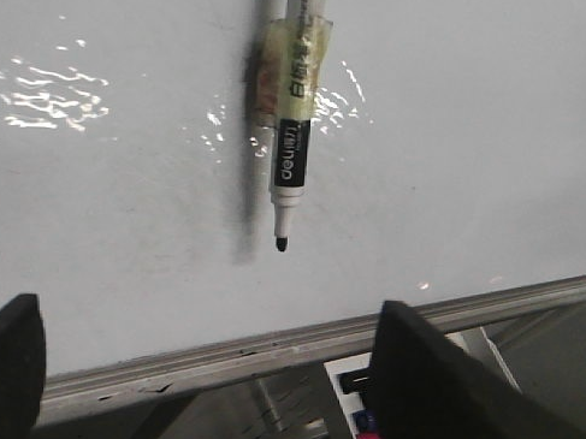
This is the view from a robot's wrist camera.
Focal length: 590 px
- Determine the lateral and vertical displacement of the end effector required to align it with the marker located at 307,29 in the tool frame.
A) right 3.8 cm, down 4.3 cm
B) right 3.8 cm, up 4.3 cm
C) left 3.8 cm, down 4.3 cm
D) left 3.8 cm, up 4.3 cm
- B) right 3.8 cm, up 4.3 cm
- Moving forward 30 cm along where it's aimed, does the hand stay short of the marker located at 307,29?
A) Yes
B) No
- B) No
